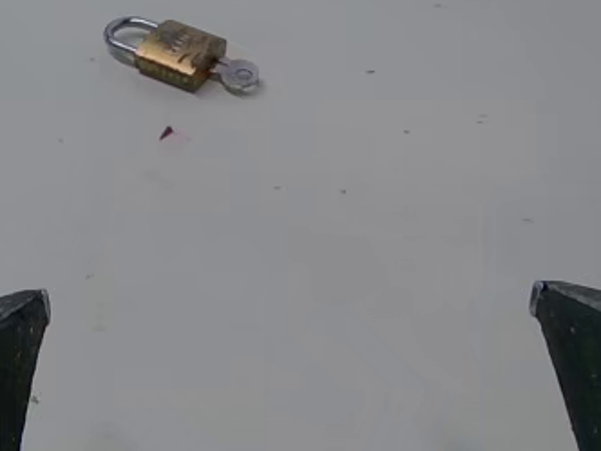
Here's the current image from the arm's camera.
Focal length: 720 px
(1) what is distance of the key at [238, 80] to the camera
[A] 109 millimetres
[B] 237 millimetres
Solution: [B] 237 millimetres
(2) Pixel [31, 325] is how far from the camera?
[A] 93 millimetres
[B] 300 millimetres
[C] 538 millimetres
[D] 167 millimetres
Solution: [A] 93 millimetres
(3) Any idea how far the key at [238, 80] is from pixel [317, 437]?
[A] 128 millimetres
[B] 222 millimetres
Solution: [A] 128 millimetres
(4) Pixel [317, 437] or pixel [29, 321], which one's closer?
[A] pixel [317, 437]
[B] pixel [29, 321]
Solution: [B] pixel [29, 321]
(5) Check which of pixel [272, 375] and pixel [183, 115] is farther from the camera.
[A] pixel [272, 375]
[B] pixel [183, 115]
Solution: [B] pixel [183, 115]
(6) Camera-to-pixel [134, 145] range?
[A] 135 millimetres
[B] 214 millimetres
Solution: [B] 214 millimetres
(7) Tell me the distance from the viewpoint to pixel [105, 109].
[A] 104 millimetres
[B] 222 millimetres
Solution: [B] 222 millimetres
